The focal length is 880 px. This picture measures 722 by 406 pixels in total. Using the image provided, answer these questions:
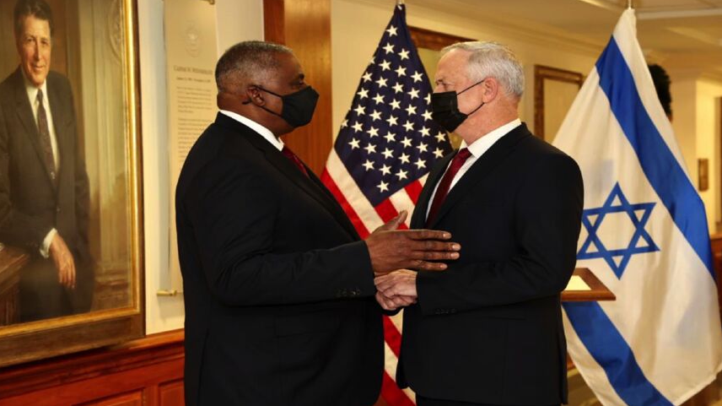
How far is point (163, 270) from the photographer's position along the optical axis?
143 inches

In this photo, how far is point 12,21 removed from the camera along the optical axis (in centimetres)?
295

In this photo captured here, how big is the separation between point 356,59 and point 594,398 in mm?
2709

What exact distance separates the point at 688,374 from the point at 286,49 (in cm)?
284

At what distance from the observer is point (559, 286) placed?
2.15 meters

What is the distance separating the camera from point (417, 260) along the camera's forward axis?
2105mm

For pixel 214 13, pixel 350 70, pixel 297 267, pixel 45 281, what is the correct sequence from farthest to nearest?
pixel 350 70 → pixel 214 13 → pixel 45 281 → pixel 297 267

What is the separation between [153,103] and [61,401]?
1213mm

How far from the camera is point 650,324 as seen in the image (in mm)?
4204

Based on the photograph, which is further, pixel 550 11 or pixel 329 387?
pixel 550 11

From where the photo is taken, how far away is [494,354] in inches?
86.1

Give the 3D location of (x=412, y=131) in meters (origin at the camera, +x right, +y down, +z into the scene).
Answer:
(0.23, -0.32, 3.95)

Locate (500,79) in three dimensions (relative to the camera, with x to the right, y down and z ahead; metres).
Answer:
(0.37, -0.33, 2.32)

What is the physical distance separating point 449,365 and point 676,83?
27.9ft

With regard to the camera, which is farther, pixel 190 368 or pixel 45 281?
pixel 45 281

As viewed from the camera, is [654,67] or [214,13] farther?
[654,67]

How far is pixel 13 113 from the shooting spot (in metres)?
2.99

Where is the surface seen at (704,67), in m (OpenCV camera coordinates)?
(3.70, -1.45, 9.43)

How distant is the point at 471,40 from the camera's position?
6.22m

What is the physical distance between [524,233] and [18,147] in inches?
71.4

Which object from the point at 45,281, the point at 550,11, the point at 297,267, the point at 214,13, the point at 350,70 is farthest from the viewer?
the point at 550,11

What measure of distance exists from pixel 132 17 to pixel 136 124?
411mm

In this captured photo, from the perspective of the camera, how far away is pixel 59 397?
3.26 metres
